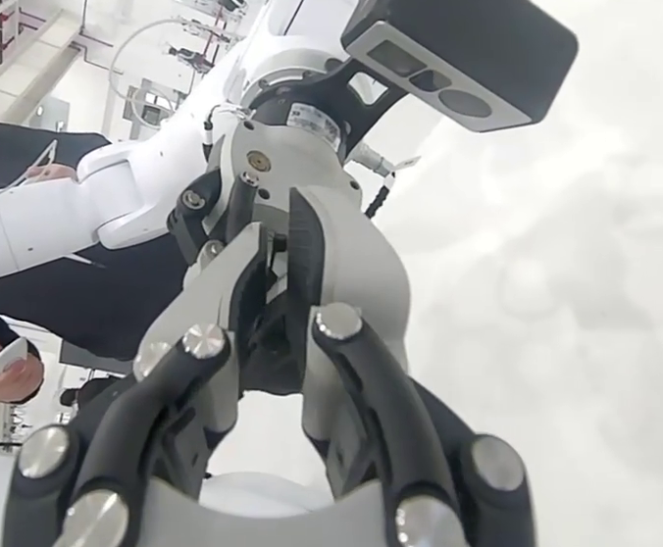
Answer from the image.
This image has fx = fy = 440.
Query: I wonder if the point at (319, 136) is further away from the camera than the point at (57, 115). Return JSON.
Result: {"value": false}
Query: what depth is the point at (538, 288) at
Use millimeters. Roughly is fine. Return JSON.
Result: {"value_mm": 372}
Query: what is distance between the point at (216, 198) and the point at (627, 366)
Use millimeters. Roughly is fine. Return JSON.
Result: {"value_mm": 275}
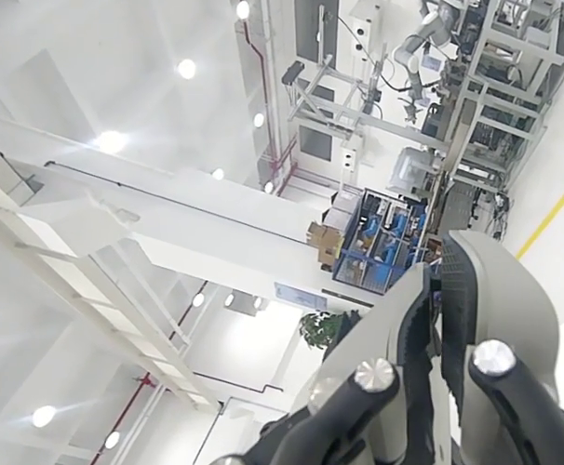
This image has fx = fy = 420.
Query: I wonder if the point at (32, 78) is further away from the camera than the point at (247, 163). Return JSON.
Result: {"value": false}
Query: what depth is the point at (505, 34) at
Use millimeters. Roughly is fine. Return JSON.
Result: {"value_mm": 3241}
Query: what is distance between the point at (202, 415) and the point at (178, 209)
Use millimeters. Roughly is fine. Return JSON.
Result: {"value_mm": 4515}
